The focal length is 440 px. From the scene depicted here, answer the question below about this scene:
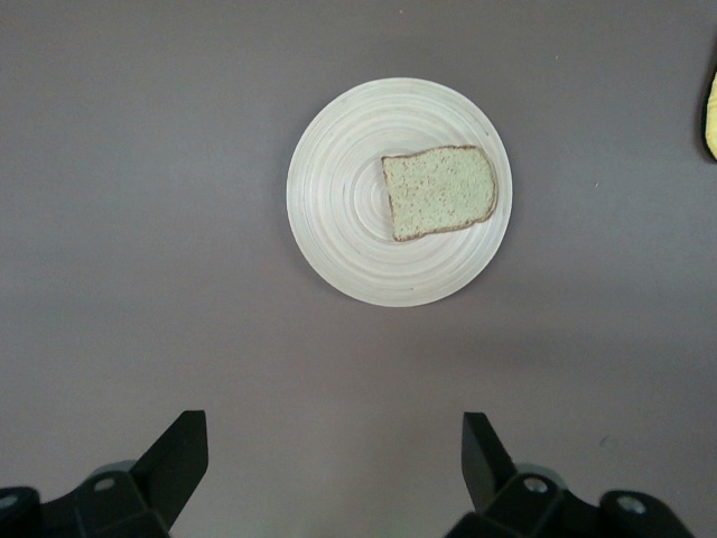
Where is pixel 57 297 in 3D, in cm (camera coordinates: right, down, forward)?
(-46.8, 3.6, 66.2)

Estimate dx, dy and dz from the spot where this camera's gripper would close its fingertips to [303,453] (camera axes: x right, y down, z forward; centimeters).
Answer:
(-8.1, 21.7, 51.0)

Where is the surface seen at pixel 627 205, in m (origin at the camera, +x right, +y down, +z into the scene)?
(0.372, -0.095, 0.603)

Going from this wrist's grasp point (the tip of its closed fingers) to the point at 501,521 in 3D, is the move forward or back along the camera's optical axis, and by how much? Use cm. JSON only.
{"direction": "back", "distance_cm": 7.7}

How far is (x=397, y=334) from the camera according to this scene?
645 mm

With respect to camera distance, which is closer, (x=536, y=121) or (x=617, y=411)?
(x=536, y=121)

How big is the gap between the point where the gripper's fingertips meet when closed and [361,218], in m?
0.474

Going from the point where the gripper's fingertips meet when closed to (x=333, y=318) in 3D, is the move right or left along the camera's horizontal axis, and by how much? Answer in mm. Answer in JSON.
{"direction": "left", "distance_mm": 32}

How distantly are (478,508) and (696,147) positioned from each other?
669 mm

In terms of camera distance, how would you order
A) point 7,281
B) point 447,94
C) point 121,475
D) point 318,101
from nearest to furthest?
point 121,475
point 447,94
point 318,101
point 7,281

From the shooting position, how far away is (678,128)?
23.08 inches

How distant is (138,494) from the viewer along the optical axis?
0.101m

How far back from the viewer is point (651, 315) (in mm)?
620

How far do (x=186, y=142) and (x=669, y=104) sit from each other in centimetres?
67.2

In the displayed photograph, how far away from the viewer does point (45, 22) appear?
2.010 feet

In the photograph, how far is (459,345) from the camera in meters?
0.642

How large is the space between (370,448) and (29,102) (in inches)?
28.31

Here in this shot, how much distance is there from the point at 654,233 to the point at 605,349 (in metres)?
0.177

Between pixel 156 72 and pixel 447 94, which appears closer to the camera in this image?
pixel 447 94

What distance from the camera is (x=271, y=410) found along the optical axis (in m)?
0.668

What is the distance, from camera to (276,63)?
605mm

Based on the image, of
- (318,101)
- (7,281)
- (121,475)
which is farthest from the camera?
(7,281)

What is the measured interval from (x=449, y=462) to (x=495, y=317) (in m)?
0.235

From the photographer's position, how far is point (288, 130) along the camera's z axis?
617mm

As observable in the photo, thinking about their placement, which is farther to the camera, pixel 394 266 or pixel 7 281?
pixel 7 281

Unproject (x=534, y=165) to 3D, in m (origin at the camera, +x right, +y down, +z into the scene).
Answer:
(0.242, -0.152, 0.606)

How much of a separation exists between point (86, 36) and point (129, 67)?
0.073 meters
